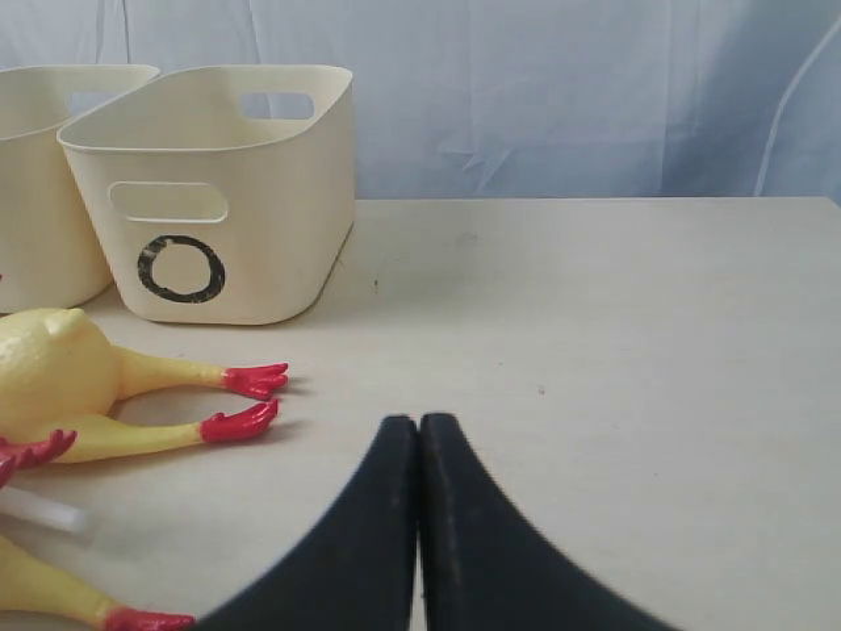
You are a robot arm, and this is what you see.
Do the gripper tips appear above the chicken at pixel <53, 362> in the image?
no
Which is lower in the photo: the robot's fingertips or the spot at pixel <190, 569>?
the spot at pixel <190, 569>
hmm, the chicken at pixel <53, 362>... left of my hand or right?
left
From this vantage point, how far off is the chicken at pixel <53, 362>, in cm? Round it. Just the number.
36
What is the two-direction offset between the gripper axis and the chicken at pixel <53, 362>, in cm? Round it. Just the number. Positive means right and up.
(-20, -9)
